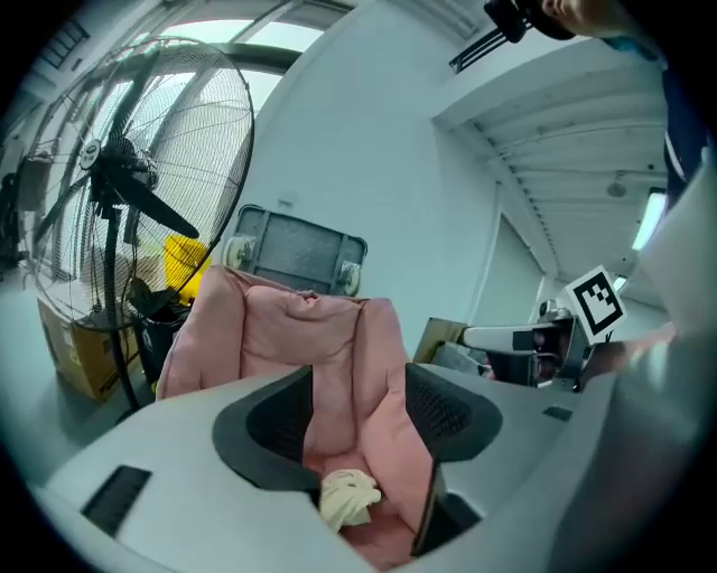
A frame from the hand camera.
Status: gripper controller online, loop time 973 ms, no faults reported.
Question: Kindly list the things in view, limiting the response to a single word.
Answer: Fan, seat, gripper, box, wall, marker, cart, person.

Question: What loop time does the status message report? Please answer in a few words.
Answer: 973 ms

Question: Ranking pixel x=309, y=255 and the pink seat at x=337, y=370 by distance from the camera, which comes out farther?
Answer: pixel x=309, y=255

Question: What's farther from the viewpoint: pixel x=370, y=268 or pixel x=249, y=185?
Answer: pixel x=370, y=268

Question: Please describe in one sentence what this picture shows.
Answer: A wide-angle view over a gripper shows a pink padded seat with a crumpled pale item on it, in a white-walled room with a large black fan on the left and part of a person at the right.

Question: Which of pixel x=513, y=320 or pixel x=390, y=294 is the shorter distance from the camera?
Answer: pixel x=390, y=294

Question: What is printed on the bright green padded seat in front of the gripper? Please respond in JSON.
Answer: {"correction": "The padded seat is pink, not bright green.", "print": "No print is apparent on it."}

